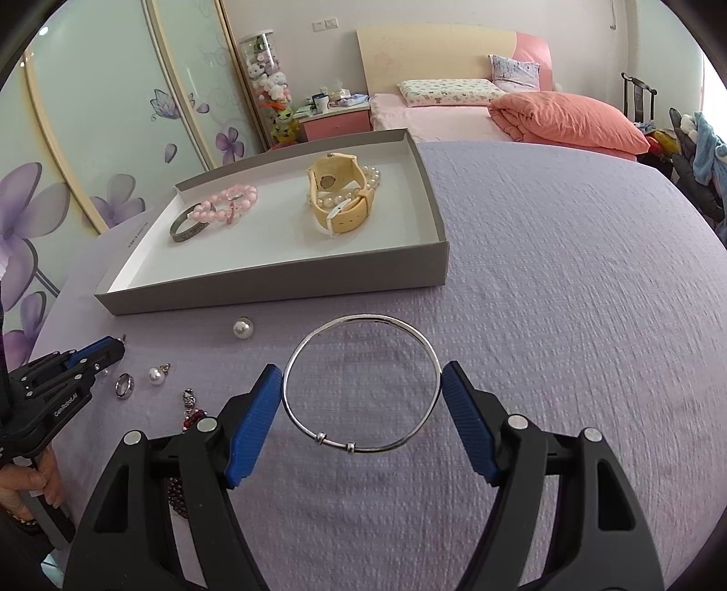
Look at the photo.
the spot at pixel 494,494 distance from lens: 90 millimetres
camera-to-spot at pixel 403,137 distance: 277 millimetres
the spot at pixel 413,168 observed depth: 242 millimetres
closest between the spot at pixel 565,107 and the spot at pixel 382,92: the spot at pixel 565,107
